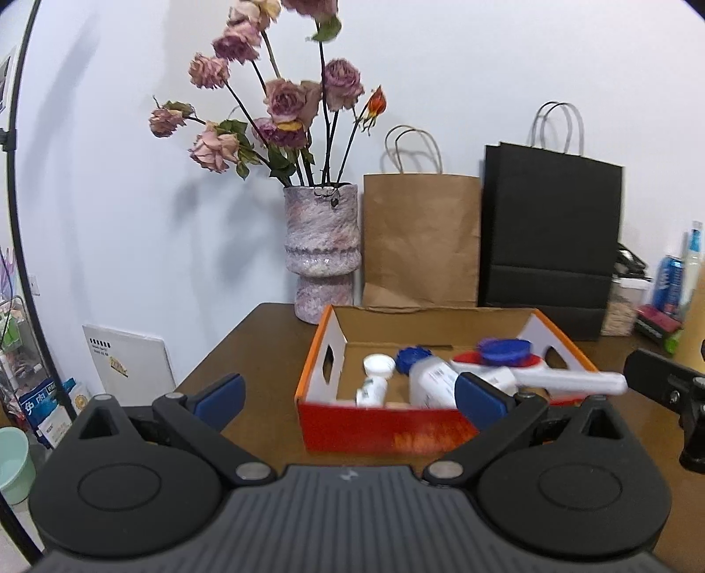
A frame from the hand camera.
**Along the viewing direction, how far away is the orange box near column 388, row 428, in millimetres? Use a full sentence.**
The estimated depth of the orange box near column 388, row 428 from the camera is 280 mm.

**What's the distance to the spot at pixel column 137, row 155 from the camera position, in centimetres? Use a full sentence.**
The distance from the camera to the spot at pixel column 137, row 155 is 64.4 cm.

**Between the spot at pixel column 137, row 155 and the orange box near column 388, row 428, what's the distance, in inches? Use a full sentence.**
Measured in 3D, the distance from the spot at pixel column 137, row 155 to the orange box near column 388, row 428 is 32.3 in.

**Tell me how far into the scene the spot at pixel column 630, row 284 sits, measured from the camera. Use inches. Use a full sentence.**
Looking through the camera, the spot at pixel column 630, row 284 is about 17.6 in away.

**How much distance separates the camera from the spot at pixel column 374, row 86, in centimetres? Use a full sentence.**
From the lens, the spot at pixel column 374, row 86 is about 52.5 cm away.

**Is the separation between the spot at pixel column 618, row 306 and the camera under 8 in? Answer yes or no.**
No.

